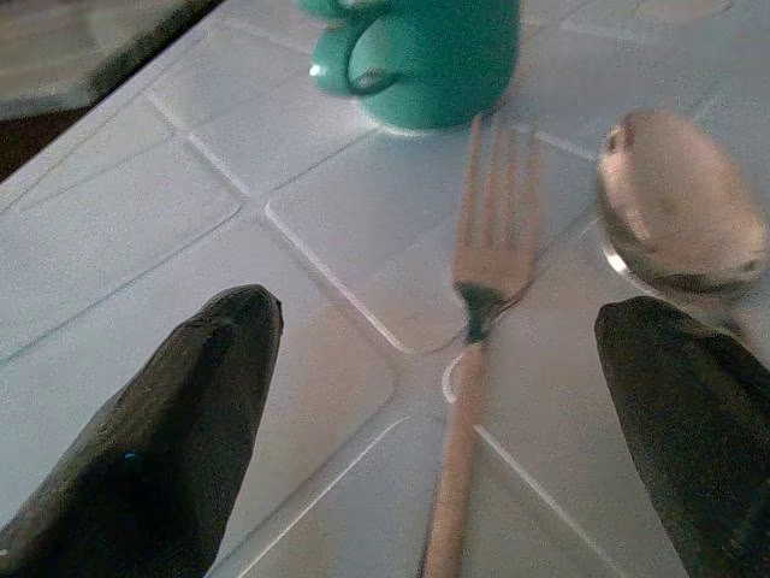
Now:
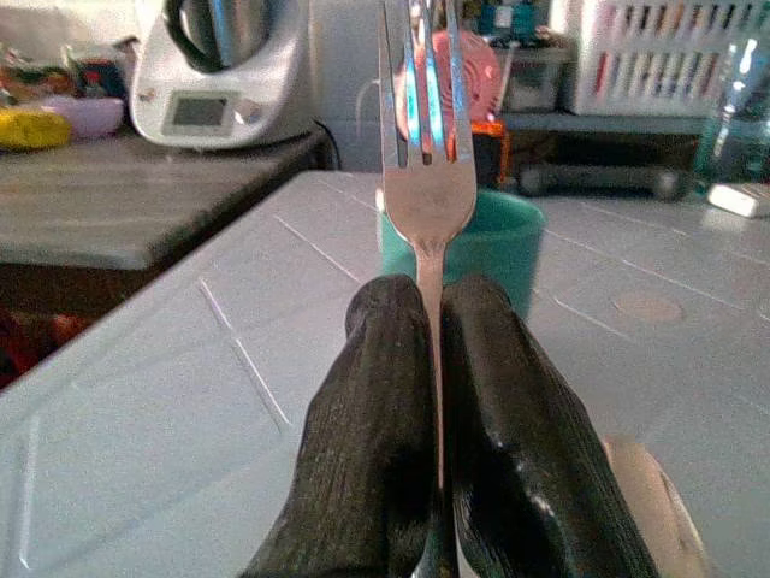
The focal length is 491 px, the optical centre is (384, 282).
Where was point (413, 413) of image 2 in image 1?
on the gripper
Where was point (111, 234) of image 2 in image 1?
[46, 74]
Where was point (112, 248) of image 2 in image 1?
[50, 87]
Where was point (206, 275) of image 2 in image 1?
[153, 88]
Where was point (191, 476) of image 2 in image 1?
[144, 262]
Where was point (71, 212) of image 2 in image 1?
[1, 64]
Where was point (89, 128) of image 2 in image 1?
out of view
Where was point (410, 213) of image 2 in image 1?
moved
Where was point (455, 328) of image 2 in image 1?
on the gripper
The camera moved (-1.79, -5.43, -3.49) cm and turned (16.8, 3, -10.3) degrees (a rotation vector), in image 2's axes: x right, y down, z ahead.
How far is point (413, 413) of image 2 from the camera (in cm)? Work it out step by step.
In image 1: it moves with the camera, so can't triangulate
Depth ≈ 6.1 cm
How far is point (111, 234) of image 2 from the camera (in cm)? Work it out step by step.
In image 1: (46, 74)
Lens distortion: small
Corrected for the turn = (46, 74) rotated by (-16.8, -3, 10.3) degrees = (69, 170)
Disparity in y = 170 - 234 = -64 px
Pixels from centre = 170 - 282 = -112 px
Depth = (focal length * move down - pixels from centre * move ahead) / disparity = (491 * (-5.43) - (-112) * (-3.49)) / (-64) = (-2666.13 - 390.88) / (-64) = -3057.01 / (-64) = 47.8 cm
